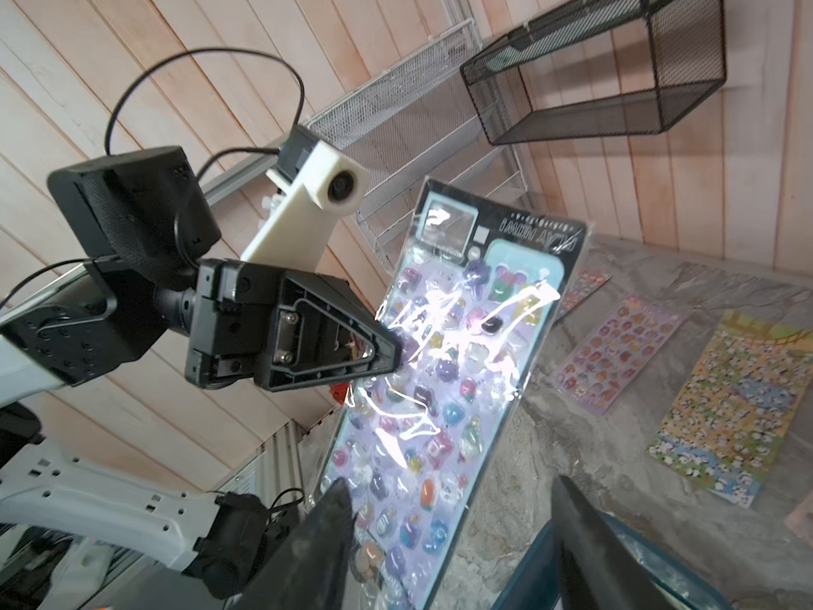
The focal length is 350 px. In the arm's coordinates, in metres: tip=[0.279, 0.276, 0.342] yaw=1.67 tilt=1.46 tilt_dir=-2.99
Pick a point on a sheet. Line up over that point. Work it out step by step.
Sheet: at (449, 368)
Where the gripper would land: below the picture
Gap right in the picture ≈ -0.017 m
Gap up in the picture ≈ 0.076 m
Picture right, in the arm's axes = (cos(yaw), sin(yaw)) = (cos(1.67), sin(1.67)) = (-0.099, 0.995)
Picture up, in the arm's axes = (-sin(yaw), cos(yaw)) = (-0.995, -0.099)
Move = gap right × picture right + gap up × picture up = -0.017 × (-0.099, 0.995) + 0.076 × (-0.995, -0.099) = (-0.074, -0.024) m
Target = tip + move = (0.279, 0.276) + (-0.074, -0.024) = (0.205, 0.252) m
Length of the move = √((-0.074)² + (-0.024)²) = 0.078 m
Lined up already (within 0.02 m)? 0.078 ≥ 0.02, so no
